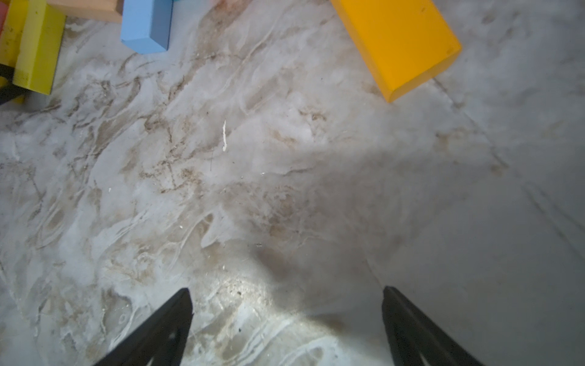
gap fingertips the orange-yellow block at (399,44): 4.6 in
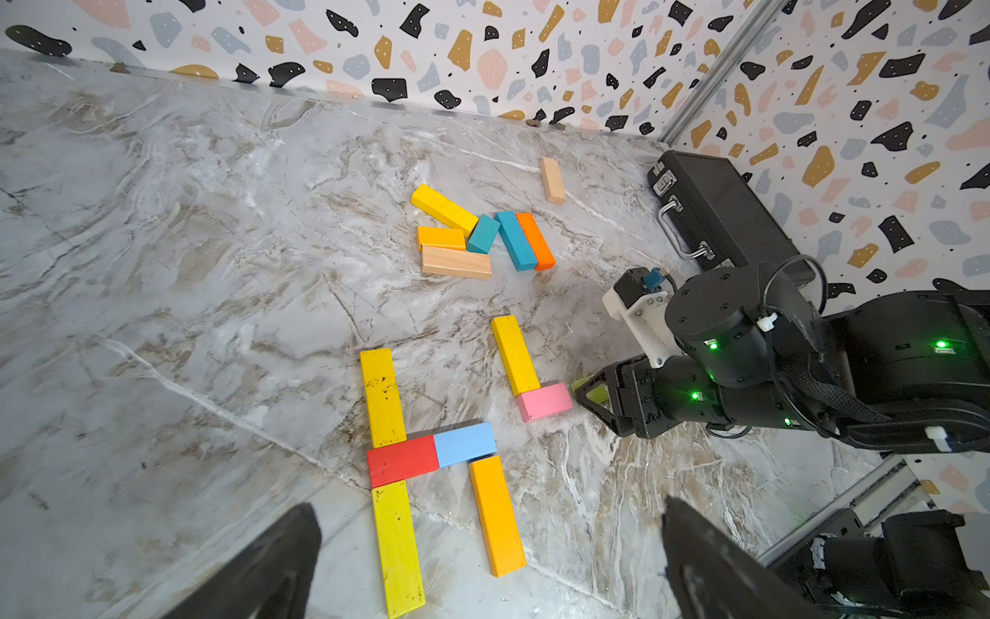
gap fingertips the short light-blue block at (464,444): 9.8 in
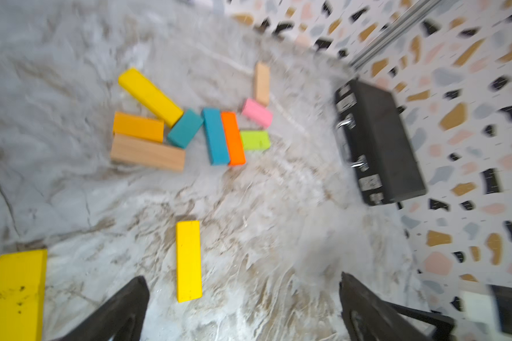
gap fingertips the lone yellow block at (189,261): 7.3 in
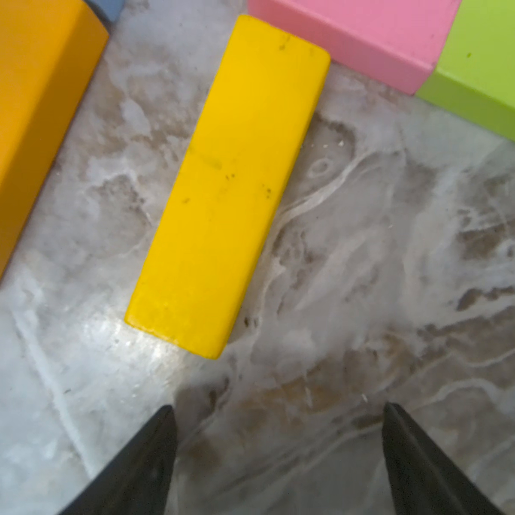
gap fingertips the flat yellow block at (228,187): 2.8 in
